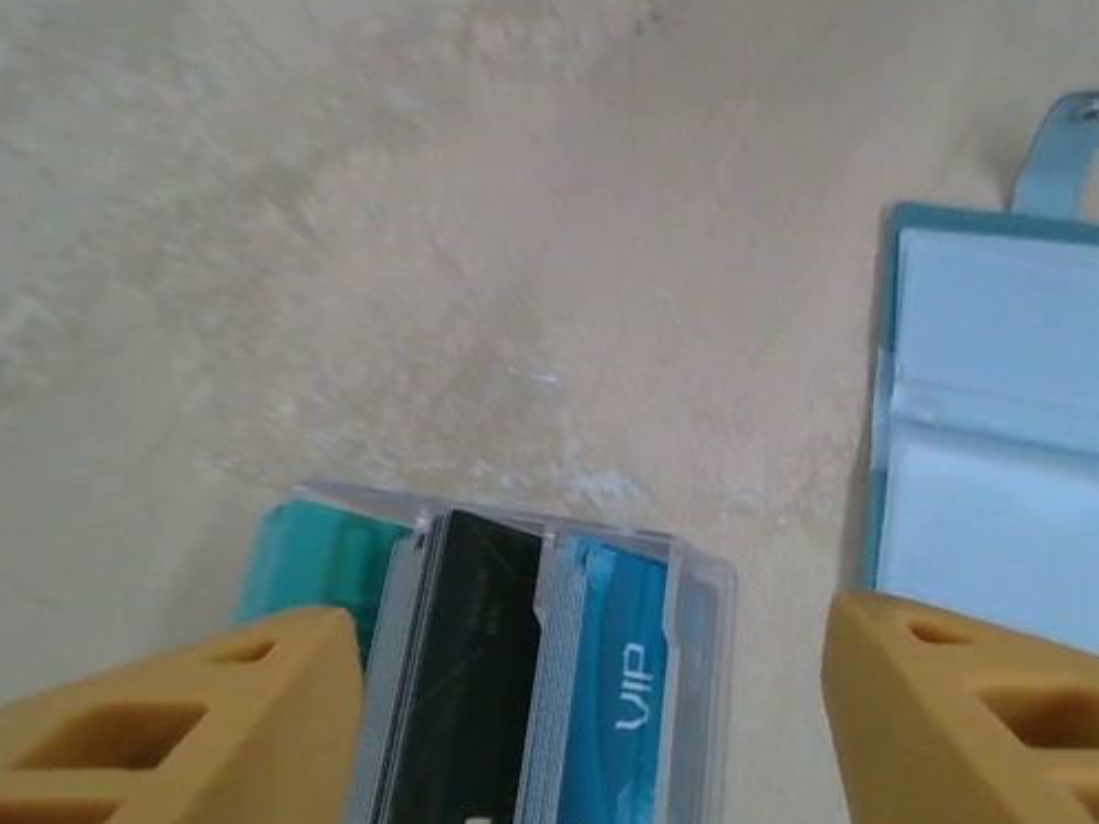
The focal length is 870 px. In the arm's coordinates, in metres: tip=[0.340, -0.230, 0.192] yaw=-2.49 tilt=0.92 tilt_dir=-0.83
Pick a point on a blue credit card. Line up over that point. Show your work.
Blue credit card: at (615, 716)
Where the gripper would land: (648, 700)
Gap right in the image ≈ -0.008 m
Gap up in the image ≈ -0.004 m
Image right, in the arm's axes = (cos(yaw), sin(yaw)) = (cos(-2.49), sin(-2.49)) = (-0.795, -0.606)
Image up, in the arm's axes = (-sin(yaw), cos(yaw)) = (0.606, -0.795)
Move = gap right * image right + gap up * image up = -0.008 * (-0.795, -0.606) + (-0.004) * (0.606, -0.795) = (0.004, 0.008) m
Goal = tip + move = (0.340, -0.230) + (0.004, 0.008) = (0.344, -0.222) m
Distance to move = sqrt(0.004^2 + 0.008^2) = 0.009 m
Lined up already (within 0.02 m)? 0.009 < 0.02, so yes
